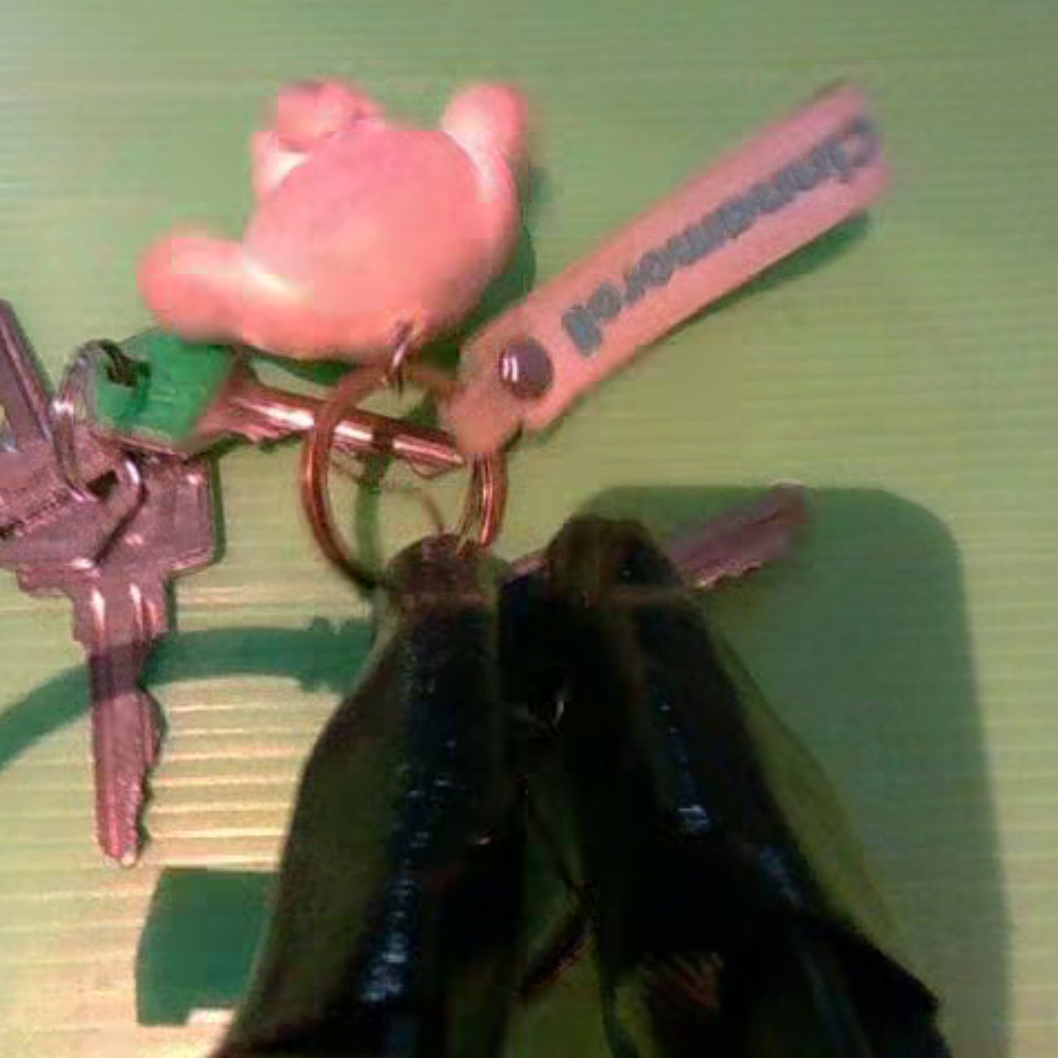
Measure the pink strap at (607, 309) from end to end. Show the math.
Physical size ≈ 6.9 cm
Edges: (445, 420), (877, 125)
Apparent size = √((877 - 445)² + (420 - 125)²) = 523 px
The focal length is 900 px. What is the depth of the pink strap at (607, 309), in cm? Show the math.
Distance = focal length · physical size / apparent size = 900 · 6.9 / 523 = 11.9 cm
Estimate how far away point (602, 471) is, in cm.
11.7
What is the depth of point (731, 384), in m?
0.123
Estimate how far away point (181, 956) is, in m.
0.099
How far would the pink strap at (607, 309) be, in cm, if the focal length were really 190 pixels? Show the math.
Distance = focal length · physical size / apparent size = 190 · 6.9 / 523 = 2.5 cm
